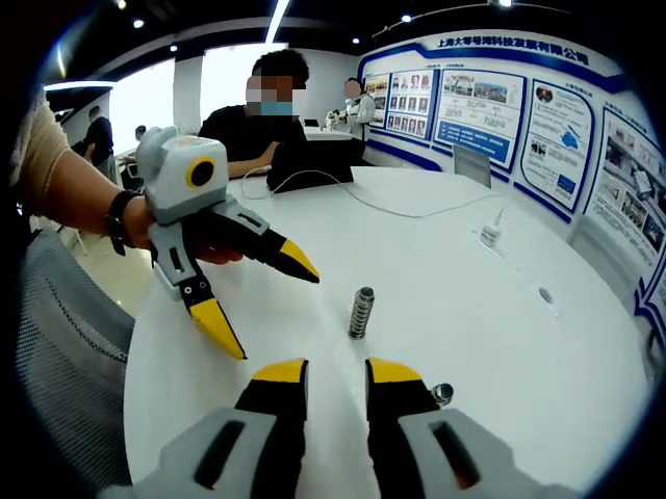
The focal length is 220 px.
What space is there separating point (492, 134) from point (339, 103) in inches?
130.86

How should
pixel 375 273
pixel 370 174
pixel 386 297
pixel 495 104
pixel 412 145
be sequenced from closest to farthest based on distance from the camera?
pixel 386 297, pixel 375 273, pixel 370 174, pixel 495 104, pixel 412 145

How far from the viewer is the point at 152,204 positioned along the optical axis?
0.125 metres

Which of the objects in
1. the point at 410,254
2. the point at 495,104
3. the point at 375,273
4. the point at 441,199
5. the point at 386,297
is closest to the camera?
the point at 386,297

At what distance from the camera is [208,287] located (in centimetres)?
13.3

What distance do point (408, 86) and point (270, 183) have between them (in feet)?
10.664

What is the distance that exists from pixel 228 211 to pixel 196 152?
71 millimetres

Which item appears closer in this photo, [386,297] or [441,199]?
[386,297]

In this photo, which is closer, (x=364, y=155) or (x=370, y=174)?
(x=370, y=174)

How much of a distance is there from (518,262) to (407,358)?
0.346m

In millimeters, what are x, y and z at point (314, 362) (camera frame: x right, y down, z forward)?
(-19, 90, 172)

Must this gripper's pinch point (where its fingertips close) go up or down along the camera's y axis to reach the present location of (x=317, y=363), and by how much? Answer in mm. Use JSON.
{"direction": "down", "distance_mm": 29}

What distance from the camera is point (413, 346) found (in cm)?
19.0

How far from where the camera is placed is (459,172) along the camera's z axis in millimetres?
1199

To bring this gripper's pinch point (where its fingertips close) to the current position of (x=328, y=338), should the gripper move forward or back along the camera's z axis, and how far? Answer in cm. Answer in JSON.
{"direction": "forward", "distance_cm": 6.9}

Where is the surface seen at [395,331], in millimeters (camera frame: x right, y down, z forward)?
(59, 74, 205)

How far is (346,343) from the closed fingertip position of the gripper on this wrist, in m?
0.068

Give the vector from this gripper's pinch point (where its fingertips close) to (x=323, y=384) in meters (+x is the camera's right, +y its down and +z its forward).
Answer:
(-0.015, 0.042, 0.031)

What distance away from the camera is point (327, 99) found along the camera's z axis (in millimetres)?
3622

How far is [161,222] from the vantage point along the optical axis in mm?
135

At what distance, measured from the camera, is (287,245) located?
0.196 metres

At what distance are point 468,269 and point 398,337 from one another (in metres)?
0.184

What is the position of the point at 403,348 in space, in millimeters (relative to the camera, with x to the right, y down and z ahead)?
(62, 87, 188)

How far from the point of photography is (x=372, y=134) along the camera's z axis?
11.747 feet

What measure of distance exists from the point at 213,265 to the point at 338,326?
0.183 meters

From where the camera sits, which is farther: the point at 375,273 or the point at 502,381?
the point at 375,273

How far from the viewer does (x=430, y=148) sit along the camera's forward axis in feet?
8.009
